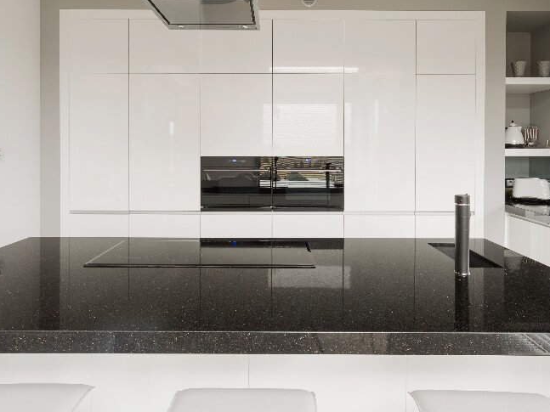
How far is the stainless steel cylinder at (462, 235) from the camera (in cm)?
150.9
